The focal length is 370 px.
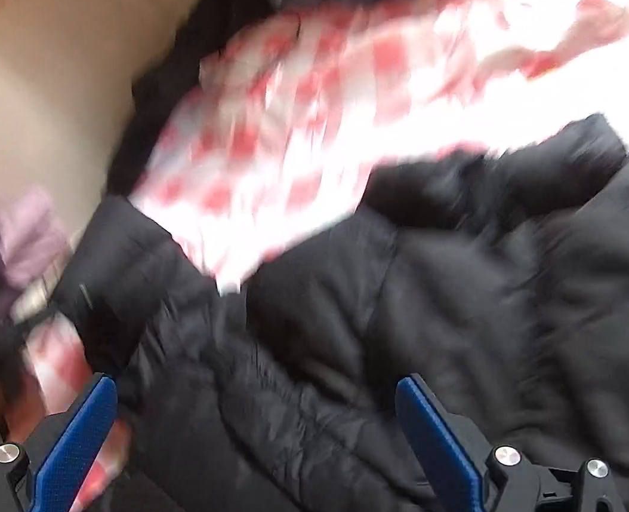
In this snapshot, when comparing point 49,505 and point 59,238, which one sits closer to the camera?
point 49,505

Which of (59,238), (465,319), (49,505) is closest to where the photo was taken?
(49,505)

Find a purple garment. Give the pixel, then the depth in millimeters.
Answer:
[15, 245], 418 millimeters

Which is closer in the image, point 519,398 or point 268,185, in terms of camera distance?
point 519,398

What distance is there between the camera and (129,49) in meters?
0.874

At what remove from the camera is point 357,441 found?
0.450 feet

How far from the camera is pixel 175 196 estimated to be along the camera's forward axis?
639mm

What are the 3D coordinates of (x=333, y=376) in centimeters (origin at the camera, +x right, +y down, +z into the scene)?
(1.1, 5.9, 17.6)

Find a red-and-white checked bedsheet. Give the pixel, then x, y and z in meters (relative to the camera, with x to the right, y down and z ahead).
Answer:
[314,114], at (0.006, -0.224, 0.557)

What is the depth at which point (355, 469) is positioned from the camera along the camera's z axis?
5.03 inches

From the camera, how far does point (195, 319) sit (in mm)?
304

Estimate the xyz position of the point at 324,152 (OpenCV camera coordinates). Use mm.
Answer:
(17, -144, 502)

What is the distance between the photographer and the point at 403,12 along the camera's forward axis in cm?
57.6

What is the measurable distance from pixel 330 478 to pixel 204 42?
34.59 inches

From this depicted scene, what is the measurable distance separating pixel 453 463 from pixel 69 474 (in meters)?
0.096

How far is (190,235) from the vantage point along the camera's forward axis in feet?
1.878

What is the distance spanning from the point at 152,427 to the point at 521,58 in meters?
0.517

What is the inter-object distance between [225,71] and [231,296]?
1.856 ft

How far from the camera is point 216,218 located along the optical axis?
574mm

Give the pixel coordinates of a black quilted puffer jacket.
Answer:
(463, 318)
